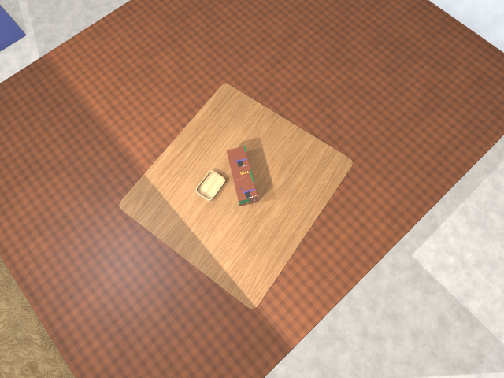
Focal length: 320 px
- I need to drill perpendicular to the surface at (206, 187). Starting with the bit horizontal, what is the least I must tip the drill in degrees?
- 89°.
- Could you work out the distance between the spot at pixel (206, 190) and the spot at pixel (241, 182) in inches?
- 4 inches.
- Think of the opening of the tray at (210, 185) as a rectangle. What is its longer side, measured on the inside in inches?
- 3 inches.
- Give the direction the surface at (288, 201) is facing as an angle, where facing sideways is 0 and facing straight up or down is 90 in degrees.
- 90°.
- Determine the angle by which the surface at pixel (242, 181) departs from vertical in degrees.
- 90°.
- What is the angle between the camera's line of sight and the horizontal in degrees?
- 72°.
